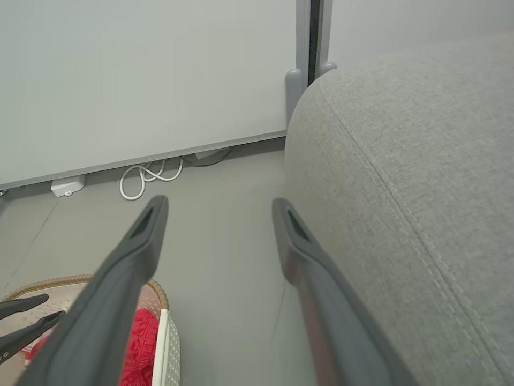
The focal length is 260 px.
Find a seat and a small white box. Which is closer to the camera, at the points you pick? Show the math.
Seat: at (443, 161), depth ≈ 17.3 cm
Small white box: at (67, 186), depth ≈ 81.0 cm
Depths: 17.3 < 81.0
Answer: seat
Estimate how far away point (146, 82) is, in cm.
61.1
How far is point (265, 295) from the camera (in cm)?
48.6
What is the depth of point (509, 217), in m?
0.13
